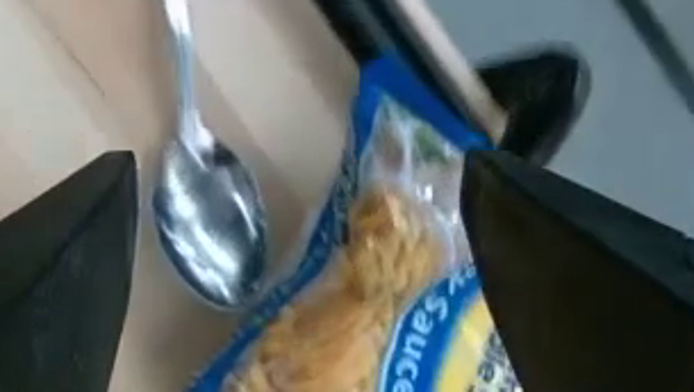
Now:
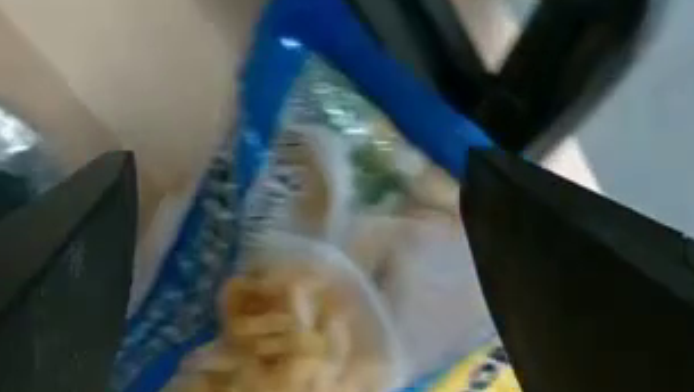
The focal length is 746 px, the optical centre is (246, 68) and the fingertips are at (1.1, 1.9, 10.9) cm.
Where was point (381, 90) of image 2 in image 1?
[425, 111]
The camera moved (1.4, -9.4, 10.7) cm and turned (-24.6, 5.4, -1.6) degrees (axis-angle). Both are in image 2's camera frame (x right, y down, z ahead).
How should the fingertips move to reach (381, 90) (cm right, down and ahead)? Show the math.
Match in image 1: (425, 111)
Lens distortion: small
Corrected for the turn = (425, 111) rotated by (24.6, -5.4, 1.6) degrees = (364, -216)
Disparity in y = -216 - 90 = -306 px
Pixels from centre = -216 - 68 = -284 px
Depth = (focal length * move down - pixels from centre * move ahead) / disparity = (746 * (-9.4) - (-284) * 10.7) / (-306) = (-7012.4 - (-3038.8)) / (-306) = -3973.6 / (-306) = 13.0 cm
Right of the camera = (x - centre x) * depth / focal length = (381 - 246) * 13.0 / 746 = 2.4 cm
Down from the camera = (y - centre y) * depth / focal length = (90 - 68) * 13.0 / 746 = 0.4 cm
Offset = (right, down, depth) - fingertips = (2.4, 0.4, 13.0) - (1.1, 1.9, 10.9) = (1.3, -1.5, 2.1) cm
Would closing now pinch that exact spot? no
